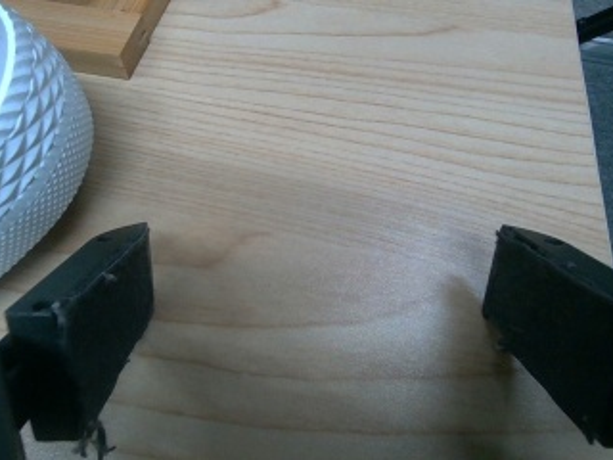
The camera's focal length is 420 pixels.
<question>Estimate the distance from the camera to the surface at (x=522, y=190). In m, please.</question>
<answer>about 0.122 m</answer>
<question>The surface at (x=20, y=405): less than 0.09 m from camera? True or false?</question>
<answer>true</answer>
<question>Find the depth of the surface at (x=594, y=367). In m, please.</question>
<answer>about 0.067 m</answer>
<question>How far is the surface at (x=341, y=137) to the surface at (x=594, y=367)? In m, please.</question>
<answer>about 0.085 m</answer>
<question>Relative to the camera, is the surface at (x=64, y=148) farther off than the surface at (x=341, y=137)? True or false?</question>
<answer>false</answer>
